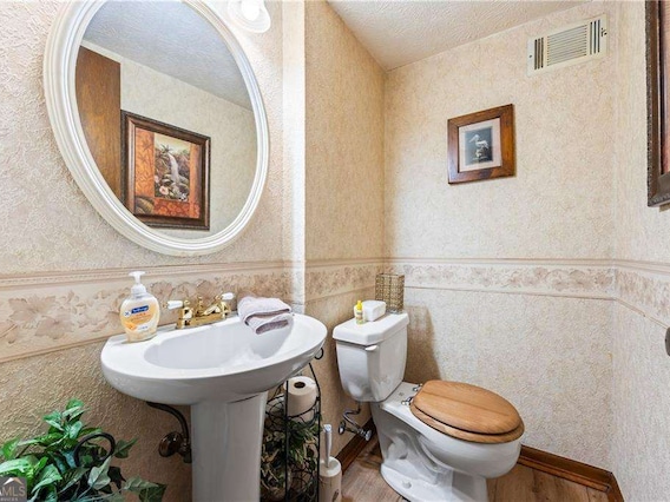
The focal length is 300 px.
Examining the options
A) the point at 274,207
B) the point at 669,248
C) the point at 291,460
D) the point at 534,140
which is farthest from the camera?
the point at 534,140

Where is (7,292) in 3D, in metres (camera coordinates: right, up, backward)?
(-0.66, -0.08, -0.59)

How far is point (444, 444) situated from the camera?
1080mm

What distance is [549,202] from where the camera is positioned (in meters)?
1.41

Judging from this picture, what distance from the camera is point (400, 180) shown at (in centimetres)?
177

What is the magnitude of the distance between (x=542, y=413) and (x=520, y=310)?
48 cm

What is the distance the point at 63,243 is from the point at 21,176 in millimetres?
153

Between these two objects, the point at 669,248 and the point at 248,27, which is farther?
the point at 248,27

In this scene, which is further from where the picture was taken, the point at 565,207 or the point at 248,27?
the point at 565,207

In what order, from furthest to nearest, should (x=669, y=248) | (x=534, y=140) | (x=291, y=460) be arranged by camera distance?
(x=534, y=140)
(x=291, y=460)
(x=669, y=248)

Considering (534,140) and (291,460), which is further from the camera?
(534,140)

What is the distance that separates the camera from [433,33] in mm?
1498

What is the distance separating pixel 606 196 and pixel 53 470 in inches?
75.7

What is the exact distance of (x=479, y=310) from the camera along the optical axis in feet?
5.09

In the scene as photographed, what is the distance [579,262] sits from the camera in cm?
135

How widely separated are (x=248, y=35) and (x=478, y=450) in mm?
1687

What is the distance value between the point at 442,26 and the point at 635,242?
1.24 m

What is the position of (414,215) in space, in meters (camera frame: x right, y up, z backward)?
(0.45, 0.21, -1.73)

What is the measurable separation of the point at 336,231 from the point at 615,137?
1234 mm

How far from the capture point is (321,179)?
1299mm

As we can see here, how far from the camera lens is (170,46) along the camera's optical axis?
2.97ft

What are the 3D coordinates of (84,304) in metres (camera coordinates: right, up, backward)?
(-0.59, -0.13, -0.70)

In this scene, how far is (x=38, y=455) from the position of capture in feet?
1.75
